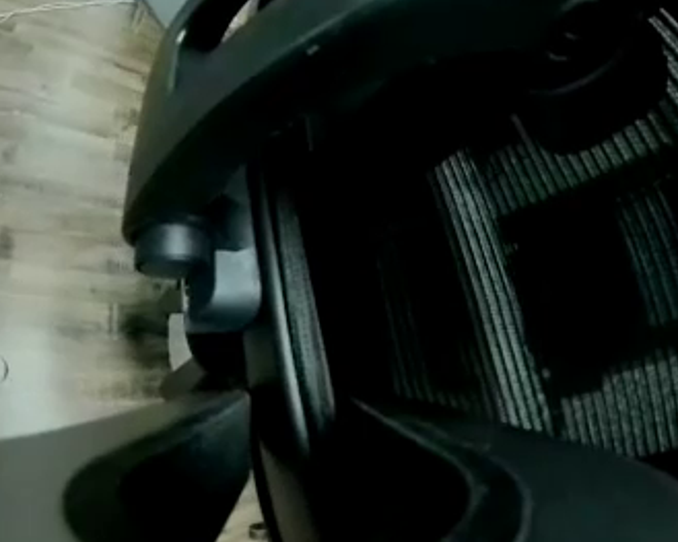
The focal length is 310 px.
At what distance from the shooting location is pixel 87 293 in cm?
76.5

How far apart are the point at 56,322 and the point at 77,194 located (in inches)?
16.95

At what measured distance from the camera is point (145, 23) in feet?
3.175

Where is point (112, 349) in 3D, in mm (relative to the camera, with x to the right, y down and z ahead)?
(-678, 256, 791)

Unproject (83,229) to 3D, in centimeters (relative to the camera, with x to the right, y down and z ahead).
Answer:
(-81.4, -11.8, 79.0)

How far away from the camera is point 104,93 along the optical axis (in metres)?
0.919

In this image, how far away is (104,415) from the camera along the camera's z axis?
0.726 metres

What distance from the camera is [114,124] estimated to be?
0.938 meters

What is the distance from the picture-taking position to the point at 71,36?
81.4cm

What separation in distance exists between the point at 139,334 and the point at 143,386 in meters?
0.166

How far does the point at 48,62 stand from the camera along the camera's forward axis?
734 mm

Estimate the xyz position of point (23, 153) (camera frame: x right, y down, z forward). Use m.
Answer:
(-1.011, -0.363, 0.655)

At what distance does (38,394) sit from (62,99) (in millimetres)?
1035

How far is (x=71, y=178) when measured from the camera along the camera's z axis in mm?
781

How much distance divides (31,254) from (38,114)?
21.03 inches

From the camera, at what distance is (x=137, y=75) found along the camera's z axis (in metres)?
1.053
